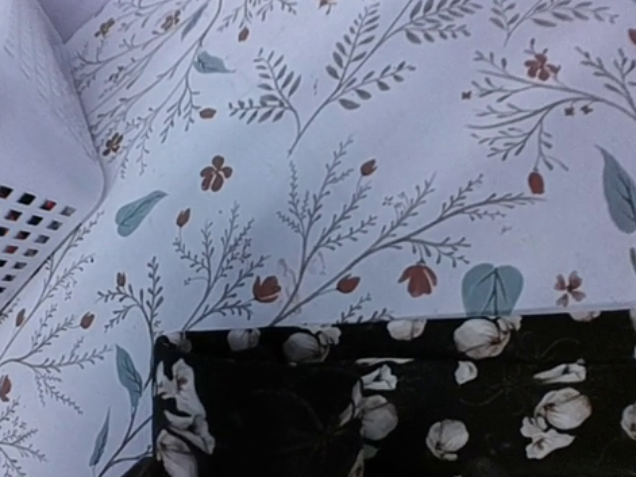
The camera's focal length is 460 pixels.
Q: the surface at (187, 77) further than 50 centimeters from cam
A) No
B) Yes
A: A) No
Q: the surface at (160, 368) further than 6 centimeters from cam
A) No
B) Yes
A: B) Yes
Q: the surface at (239, 189) further than 10 centimeters from cam
A) Yes
B) No
A: A) Yes
Q: the surface at (242, 70) further than 47 centimeters from cam
A) No
B) Yes
A: A) No
Q: the surface at (134, 266) further than 9 centimeters from cam
A) Yes
B) No
A: A) Yes
Q: the surface at (604, 49) further than 8 centimeters from cam
A) No
B) Yes
A: B) Yes
Q: From this vantage point, how far off is the surface at (209, 264)?
A) 18 centimeters
B) 6 centimeters
C) 10 centimeters
D) 32 centimeters
A: A) 18 centimeters
Q: If you measured straight from the surface at (209, 264) to the surface at (239, 189) with a ruler, what would you get?
A) 2 centimeters
B) 3 centimeters
C) 1 centimeter
A: B) 3 centimeters
